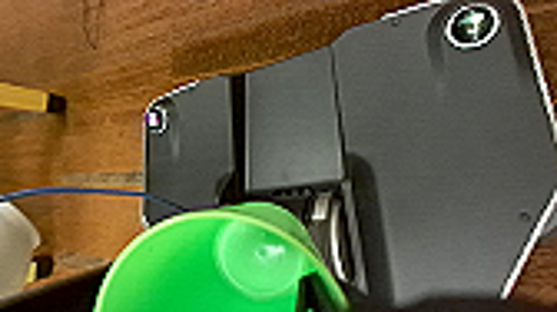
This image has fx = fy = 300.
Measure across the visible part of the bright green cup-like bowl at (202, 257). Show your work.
Actual span ≈ 8.2 cm
Edges: (117, 257), (319, 257)
Span in the image = 319 - 117 = 202 px
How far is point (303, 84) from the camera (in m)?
0.463
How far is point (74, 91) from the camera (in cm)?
118.6
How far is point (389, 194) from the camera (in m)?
0.383
